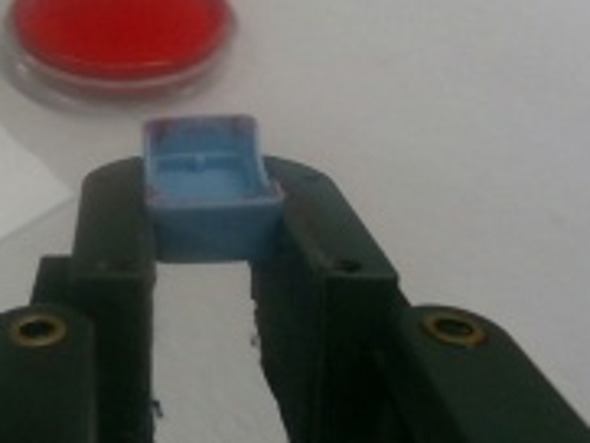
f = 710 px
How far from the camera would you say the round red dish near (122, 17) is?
23 centimeters
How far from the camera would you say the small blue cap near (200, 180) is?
9 centimeters
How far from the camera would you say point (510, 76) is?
27 centimeters
